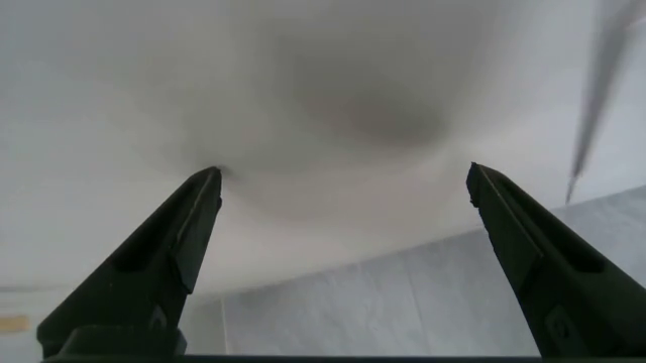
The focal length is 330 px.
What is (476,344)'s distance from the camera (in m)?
0.556

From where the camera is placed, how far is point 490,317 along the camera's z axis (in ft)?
1.809

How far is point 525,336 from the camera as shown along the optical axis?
51.8 cm

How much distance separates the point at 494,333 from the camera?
545 mm
